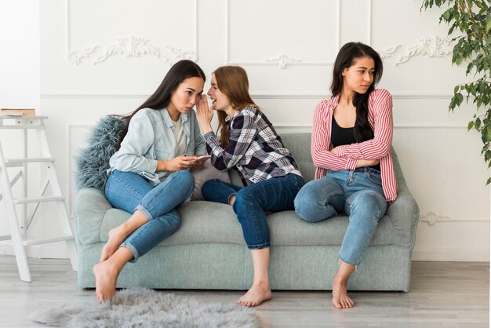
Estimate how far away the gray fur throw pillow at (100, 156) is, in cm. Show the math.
Endpoints: (111, 114), (84, 188)
Actual size ≈ 40.3 cm
Size in pixels = √((111 - 84)² + (188 - 114)²) = 79 px
Focal length ≈ 620 px
Depth = focal length × actual size / size in pixels = 620 × 40.3 / 79 = 316.3 cm
